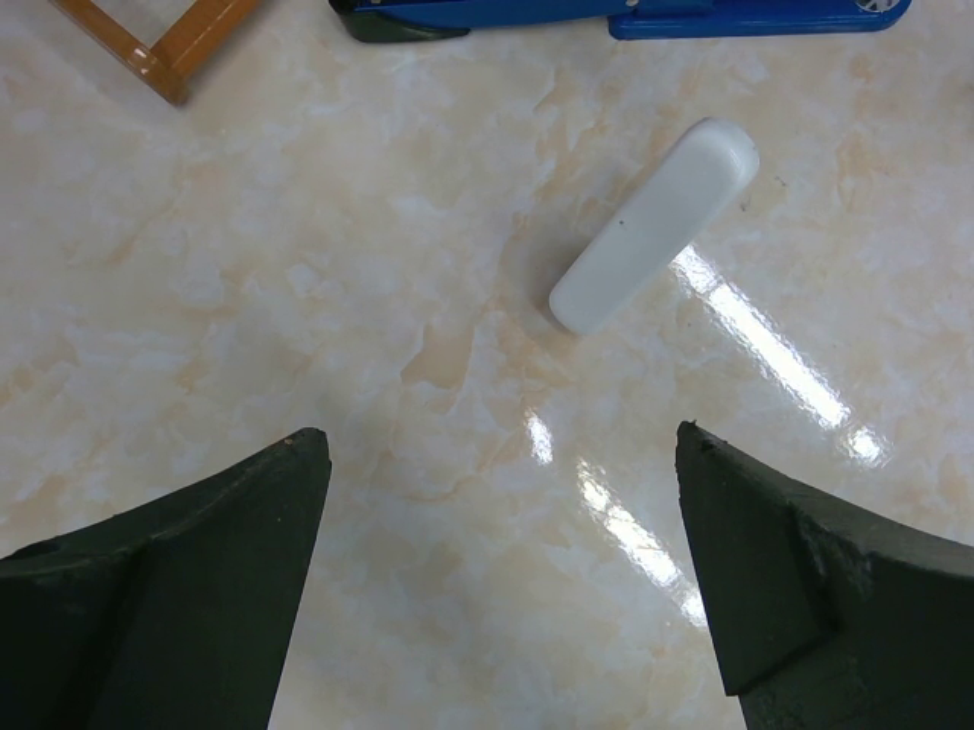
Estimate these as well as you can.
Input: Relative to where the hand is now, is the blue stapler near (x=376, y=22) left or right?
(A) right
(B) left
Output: B
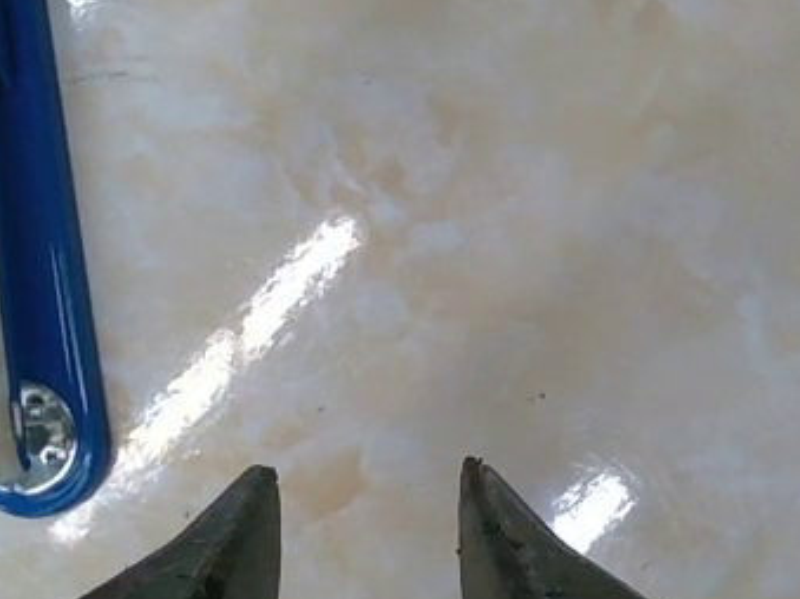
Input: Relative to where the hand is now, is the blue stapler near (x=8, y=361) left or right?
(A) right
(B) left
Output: B
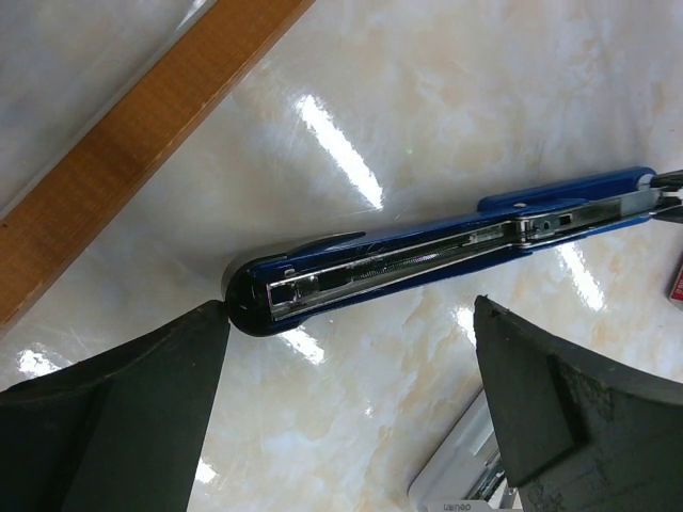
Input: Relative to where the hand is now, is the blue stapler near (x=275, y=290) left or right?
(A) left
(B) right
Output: A
